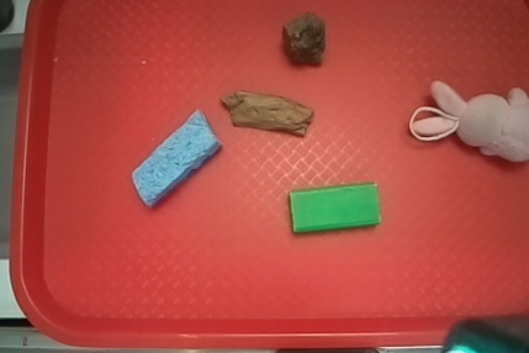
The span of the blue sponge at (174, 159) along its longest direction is 2.7 inches.
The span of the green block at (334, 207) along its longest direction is 2.5 inches.
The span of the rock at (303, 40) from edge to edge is 1.2 inches.
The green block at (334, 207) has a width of 1.2 inches.
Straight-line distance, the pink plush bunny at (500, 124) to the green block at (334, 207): 5.2 inches.
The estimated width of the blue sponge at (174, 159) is 1.2 inches.
